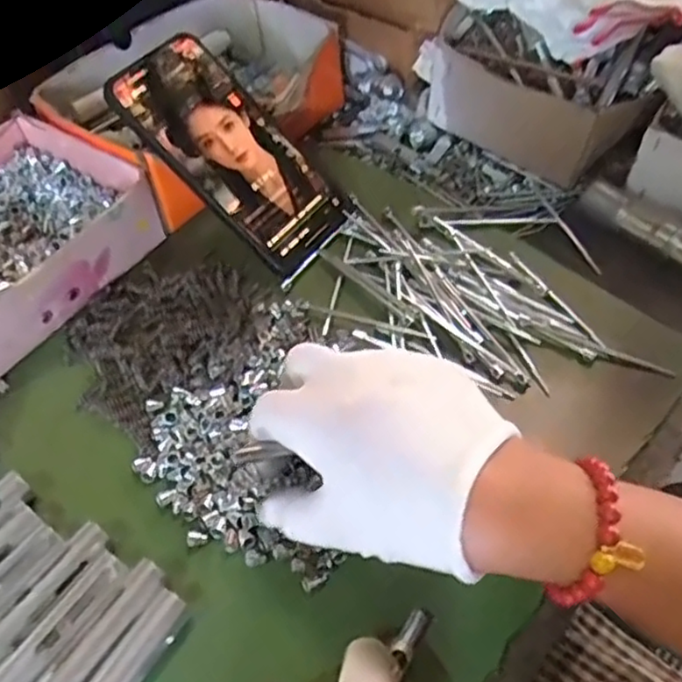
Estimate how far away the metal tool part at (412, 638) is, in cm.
28.7
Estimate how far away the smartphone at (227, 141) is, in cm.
42.4
